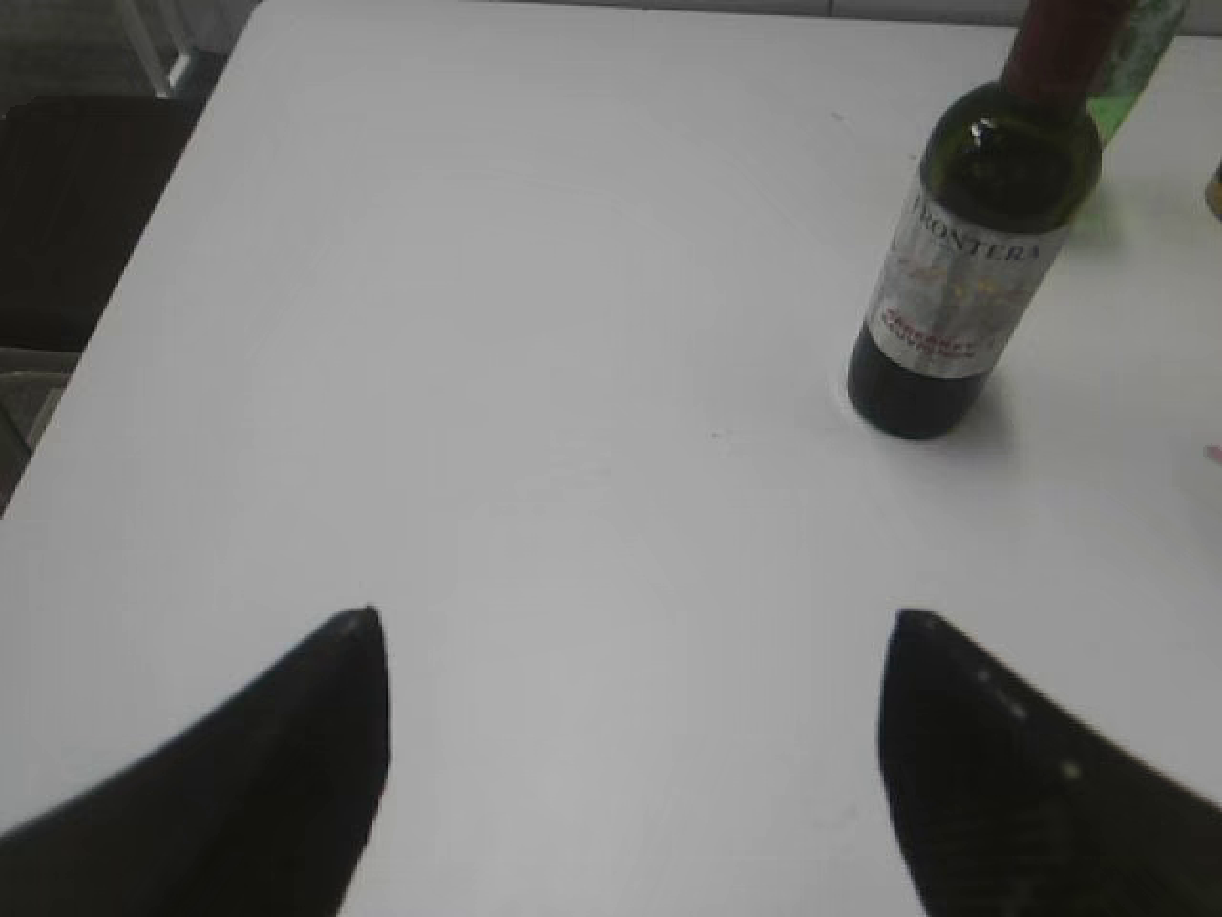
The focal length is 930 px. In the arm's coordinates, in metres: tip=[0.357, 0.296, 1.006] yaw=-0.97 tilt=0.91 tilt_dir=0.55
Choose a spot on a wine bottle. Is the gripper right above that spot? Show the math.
Wine bottle: pixel (1007, 172)
Spot straight below the gripper: (572, 885)
Offset right in the image ~ 0.137 m
Offset up in the image ~ 0.212 m
Image right, in the arm's axes = (cos(yaw), sin(yaw)) = (cos(-0.97), sin(-0.97)) = (0.565, -0.825)
Image up, in the arm's axes = (-sin(yaw), cos(yaw)) = (0.825, 0.565)
Move = offset right * image right + offset up * image up = 0.137 * (0.565, -0.825) + 0.212 * (0.825, 0.565) = (0.252, 0.007) m
Target = tip + move = (0.357, 0.296) + (0.252, 0.007) = (0.609, 0.303) m
Length of the move = sqrt(0.252**2 + 0.007**2) = 0.252 m
Lined up (within 0.02 m)? 0.252 >= 0.02, so no
